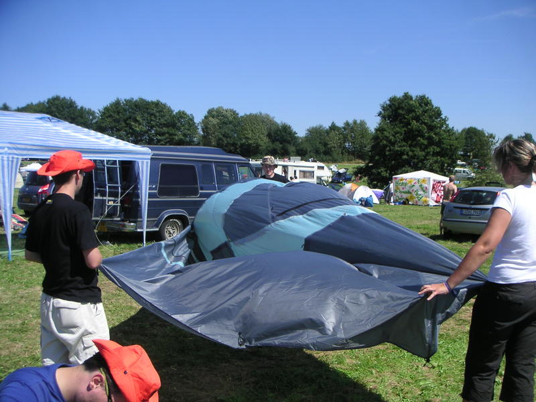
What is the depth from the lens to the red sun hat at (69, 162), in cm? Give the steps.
Opposite edges: (37, 171), (94, 163)
Physical size across the line of sight ≈ 35.6 cm
Size in the image = √((94 − 37)² + (171 − 163)²) = 58 px
Focal length ≈ 590 px
Distance = focal length × physical size / size in the image = 590 × 35.6 / 58 = 362.1 cm
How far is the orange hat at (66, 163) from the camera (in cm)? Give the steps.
Opposite edges: (37, 171), (94, 163)
Physical size across the line of sight ≈ 35.6 cm
Size in the image = √((94 − 37)² + (171 − 163)²) = 58 px
Distance = focal length × physical size / size in the image = 590 × 35.6 / 58 = 362.1 cm
